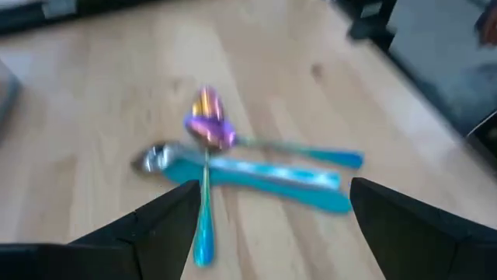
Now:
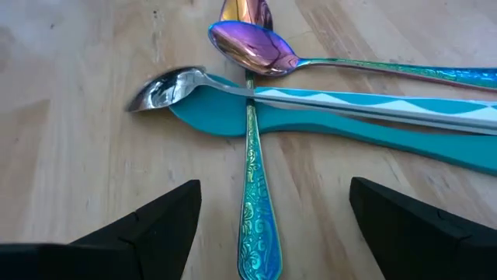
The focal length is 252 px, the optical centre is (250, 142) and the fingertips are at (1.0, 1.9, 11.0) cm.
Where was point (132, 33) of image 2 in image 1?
[134, 110]
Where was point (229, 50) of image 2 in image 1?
[195, 135]
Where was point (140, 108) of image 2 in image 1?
[142, 169]
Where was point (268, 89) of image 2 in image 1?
[215, 160]
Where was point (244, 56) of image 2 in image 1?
[203, 139]
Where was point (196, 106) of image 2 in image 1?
[175, 168]
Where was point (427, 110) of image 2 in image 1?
[291, 177]
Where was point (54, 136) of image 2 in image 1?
[83, 182]
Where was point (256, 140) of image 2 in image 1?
[207, 190]
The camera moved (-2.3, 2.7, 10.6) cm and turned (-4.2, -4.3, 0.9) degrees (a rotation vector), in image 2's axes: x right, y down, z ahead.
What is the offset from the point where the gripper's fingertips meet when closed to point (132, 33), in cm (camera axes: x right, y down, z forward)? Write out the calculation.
In image 1: (134, 110)
Lens distortion: small
Without the rotation = (134, 110) rotated by (4.2, 4.3, -0.9) degrees = (154, 94)
Shift in y = 94 - 33 = 61 px
Pixels from centre = 94 - 142 = -48 px
Depth = (focal length · move down - pixels from centre · move ahead) / shift = (252 · 2.7 - (-48) · 10.6) / 61 = (680.4 - (-508.8)) / 61 = 1189.2 / 61 = 19.5 cm
Right of the camera = (x - centre x) · depth / focal length = (132 - 250) · 19.5 / 252 = -9.1 cm
Down from the camera = (y - centre y) · depth / focal length = (33 - 142) · 19.5 / 252 = -8.4 cm
From the fingertips = (right, down, depth) - fingertips = (-9.1, -8.4, 19.5) - (1.0, 1.9, 11.0) = (-10.1, -10.3, 8.5) cm
Is that point where the fingertips would close? no
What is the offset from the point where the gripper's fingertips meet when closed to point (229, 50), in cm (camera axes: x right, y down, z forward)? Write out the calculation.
In image 1: (195, 135)
Lens distortion: small
Without the rotation = (195, 135) rotated by (4.2, 4.3, -0.9) degrees = (214, 117)
Shift in y = 117 - 50 = 67 px
Pixels from centre = 117 - 142 = -25 px
Depth = (focal length · move down - pixels from centre · move ahead) / shift = (252 · 2.7 - (-25) · 10.6) / 67 = (680.4 - (-265)) / 67 = 945.4 / 67 = 14.1 cm
Right of the camera = (x - centre x) · depth / focal length = (229 - 250) · 14.1 / 252 = -1.2 cm
Down from the camera = (y - centre y) · depth / focal length = (50 - 142) · 14.1 / 252 = -5.1 cm
From the fingertips = (right, down, depth) - fingertips = (-1.2, -5.1, 14.1) - (1.0, 1.9, 11.0) = (-2.2, -7.0, 3.1) cm
Is that point where the fingertips would close? no
